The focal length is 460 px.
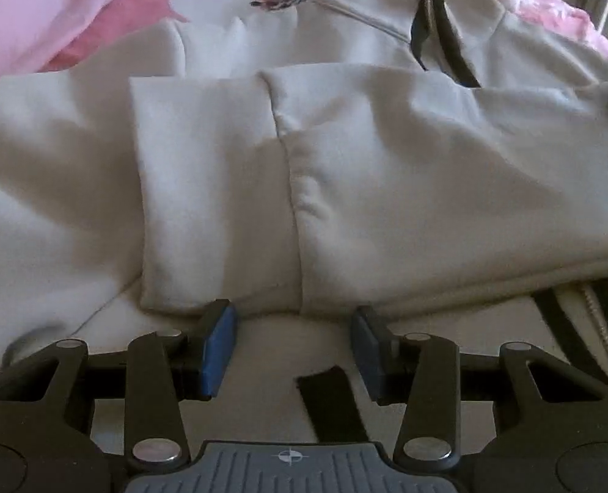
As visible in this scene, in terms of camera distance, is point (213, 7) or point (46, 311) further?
point (213, 7)

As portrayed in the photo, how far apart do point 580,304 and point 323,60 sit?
208 millimetres

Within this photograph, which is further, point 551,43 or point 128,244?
point 551,43

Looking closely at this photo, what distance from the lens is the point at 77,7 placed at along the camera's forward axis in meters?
0.265

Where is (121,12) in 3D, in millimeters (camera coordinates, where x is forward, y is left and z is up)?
(304, 142, 181)

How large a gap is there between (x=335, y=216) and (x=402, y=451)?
0.122m

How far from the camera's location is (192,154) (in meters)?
0.182

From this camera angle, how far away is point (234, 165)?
0.611ft

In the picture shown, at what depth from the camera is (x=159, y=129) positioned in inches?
7.17

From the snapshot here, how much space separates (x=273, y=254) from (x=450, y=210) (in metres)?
0.083

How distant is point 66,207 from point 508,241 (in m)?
0.184

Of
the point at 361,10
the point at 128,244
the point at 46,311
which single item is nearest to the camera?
the point at 46,311

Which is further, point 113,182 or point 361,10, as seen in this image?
point 361,10

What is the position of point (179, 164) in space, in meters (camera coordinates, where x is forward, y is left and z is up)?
(0.178, 0.050, 0.033)

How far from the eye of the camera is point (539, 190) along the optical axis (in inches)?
8.16

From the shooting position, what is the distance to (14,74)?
0.221 metres

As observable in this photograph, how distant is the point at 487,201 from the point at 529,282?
1.72 inches

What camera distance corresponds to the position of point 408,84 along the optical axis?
0.768ft

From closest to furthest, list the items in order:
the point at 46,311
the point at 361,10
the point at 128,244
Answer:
the point at 46,311, the point at 128,244, the point at 361,10

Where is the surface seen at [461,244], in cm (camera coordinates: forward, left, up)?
(18.3, -6.5, 0.0)

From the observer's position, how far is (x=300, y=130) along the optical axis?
7.82 inches

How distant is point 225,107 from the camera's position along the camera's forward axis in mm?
200

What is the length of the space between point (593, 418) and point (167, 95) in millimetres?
197
